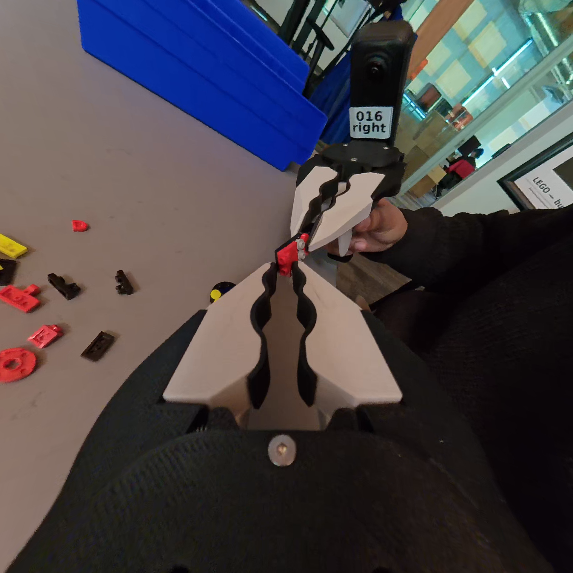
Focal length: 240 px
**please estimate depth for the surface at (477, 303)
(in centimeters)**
Maybe 26.3 cm.

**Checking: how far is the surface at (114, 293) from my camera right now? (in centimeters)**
Depth: 16.2 cm.

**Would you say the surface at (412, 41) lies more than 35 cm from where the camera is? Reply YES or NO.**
NO.

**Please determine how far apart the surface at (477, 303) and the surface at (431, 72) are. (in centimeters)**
Roughly 597.6 cm.

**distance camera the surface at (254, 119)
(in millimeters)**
The camera is 323 mm from the surface at (254, 119).

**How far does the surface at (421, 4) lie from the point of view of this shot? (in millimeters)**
Its depth is about 3764 mm.

